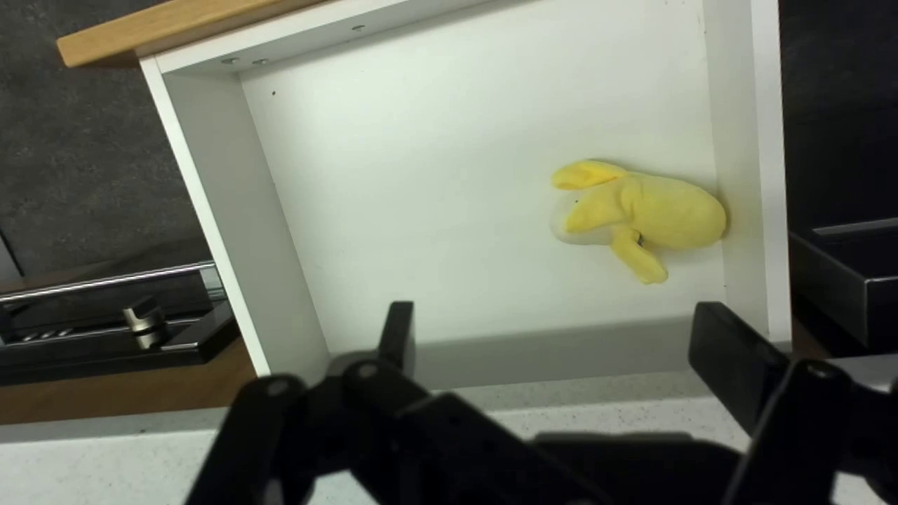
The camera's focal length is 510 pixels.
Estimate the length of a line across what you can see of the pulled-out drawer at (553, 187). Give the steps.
True size ≈ 39.5 cm
Endpoints: (193, 202), (784, 178)
Size in the image = √((784 - 193)² + (202 - 178)²) = 591 px
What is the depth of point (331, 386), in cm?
11.7
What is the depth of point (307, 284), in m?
0.503
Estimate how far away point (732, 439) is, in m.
0.283
